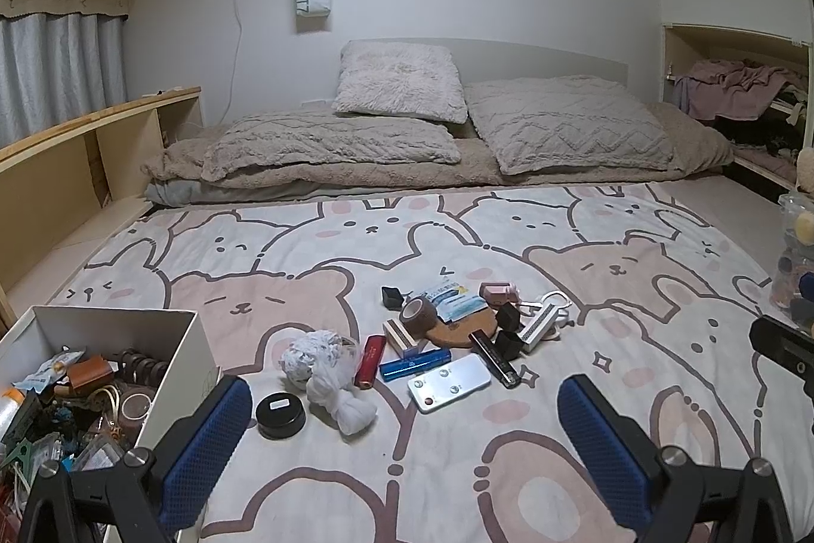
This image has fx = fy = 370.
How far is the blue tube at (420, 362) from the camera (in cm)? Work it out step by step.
Actual span: about 8.0 cm
Opposite edges: (381, 374), (450, 354)
Apparent span = sqrt((450 - 381)^2 + (374 - 354)^2) = 72 px
Depth = focal length * actual span / apparent span = 370 * 8.0 / 72 = 41.1 cm
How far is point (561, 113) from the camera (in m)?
0.944
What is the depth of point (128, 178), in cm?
86.9
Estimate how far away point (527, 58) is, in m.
1.146
